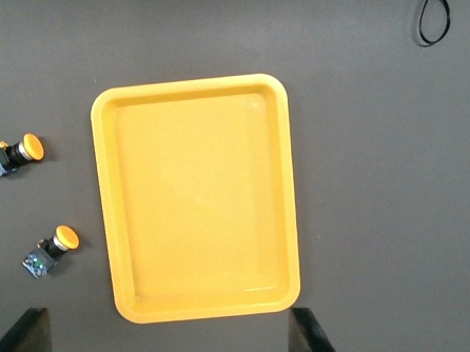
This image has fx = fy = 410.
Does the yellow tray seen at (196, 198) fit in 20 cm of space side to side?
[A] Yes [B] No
B
